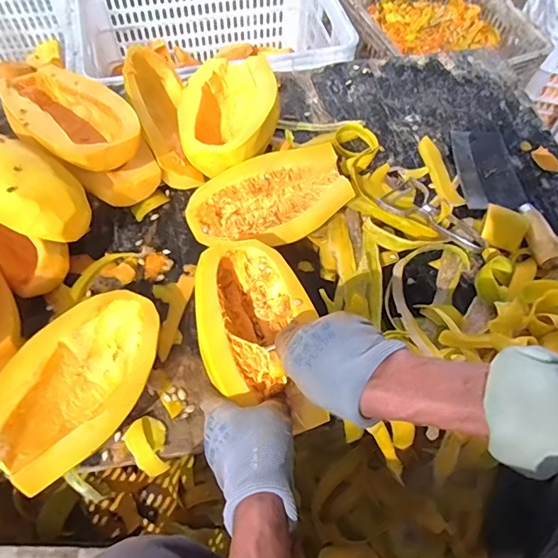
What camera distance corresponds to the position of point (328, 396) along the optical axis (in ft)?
1.25

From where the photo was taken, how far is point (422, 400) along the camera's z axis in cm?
35.2

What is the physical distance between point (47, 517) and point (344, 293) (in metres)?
0.55

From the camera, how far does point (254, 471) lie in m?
0.36

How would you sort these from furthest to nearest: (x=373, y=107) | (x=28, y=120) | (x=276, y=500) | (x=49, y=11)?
(x=49, y=11) > (x=373, y=107) > (x=28, y=120) > (x=276, y=500)

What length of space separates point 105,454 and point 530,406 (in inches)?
15.88

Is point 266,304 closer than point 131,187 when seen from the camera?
Yes

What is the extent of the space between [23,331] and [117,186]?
20.7 cm

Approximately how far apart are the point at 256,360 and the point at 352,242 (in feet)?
0.77

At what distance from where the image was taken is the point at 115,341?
1.674ft

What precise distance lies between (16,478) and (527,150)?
775mm

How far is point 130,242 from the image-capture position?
0.60 metres

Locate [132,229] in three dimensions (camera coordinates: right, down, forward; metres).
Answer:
(-0.198, -0.067, 0.616)

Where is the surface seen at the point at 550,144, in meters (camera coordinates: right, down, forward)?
(0.415, -0.206, 0.700)

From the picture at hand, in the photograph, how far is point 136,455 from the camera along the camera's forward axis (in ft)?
1.56

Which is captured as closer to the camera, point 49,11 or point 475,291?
point 475,291

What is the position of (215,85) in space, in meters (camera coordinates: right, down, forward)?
(-0.094, -0.289, 0.682)

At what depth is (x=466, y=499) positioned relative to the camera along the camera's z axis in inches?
22.77

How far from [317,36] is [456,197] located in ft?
1.97

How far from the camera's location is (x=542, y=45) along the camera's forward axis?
941mm

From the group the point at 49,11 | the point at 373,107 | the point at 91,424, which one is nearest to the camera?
the point at 91,424

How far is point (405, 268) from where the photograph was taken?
58.6 cm

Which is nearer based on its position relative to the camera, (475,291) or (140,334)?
(140,334)
